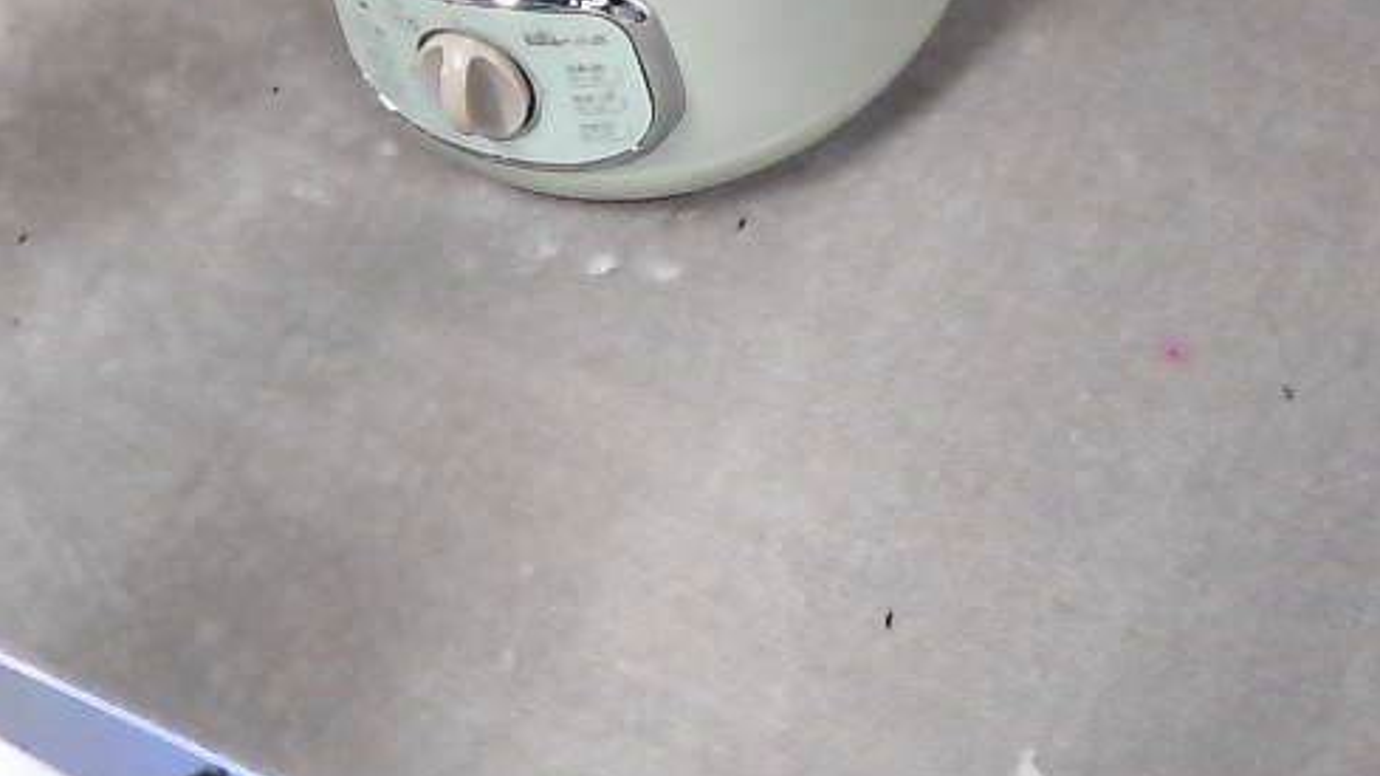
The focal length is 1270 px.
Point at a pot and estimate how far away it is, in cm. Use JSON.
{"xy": [653, 12], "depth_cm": 37.6}
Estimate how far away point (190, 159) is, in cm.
52.6
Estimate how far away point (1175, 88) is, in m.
0.460
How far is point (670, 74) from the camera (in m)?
0.395
